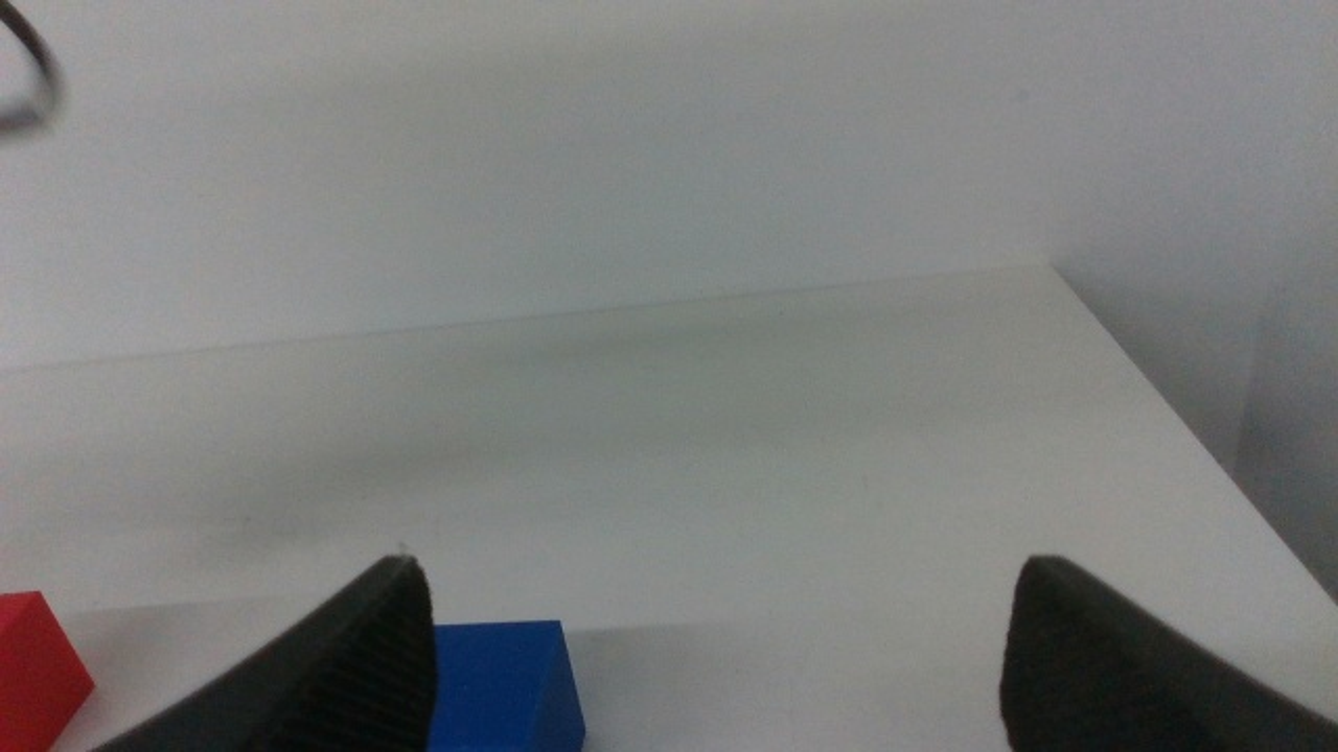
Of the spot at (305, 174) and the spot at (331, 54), the spot at (305, 174) is lower.
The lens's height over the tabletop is 25.7 cm.
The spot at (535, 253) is 4.8 cm above the tabletop.
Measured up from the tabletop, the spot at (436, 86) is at 16.3 cm.
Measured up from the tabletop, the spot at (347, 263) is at 5.4 cm.
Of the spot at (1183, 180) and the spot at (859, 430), the spot at (1183, 180) is higher.
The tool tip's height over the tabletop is 17.3 cm.
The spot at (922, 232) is 3.4 cm above the tabletop.
